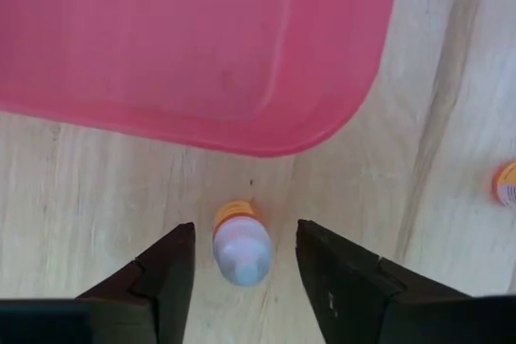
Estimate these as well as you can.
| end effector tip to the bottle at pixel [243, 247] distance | 2.0 centimetres |
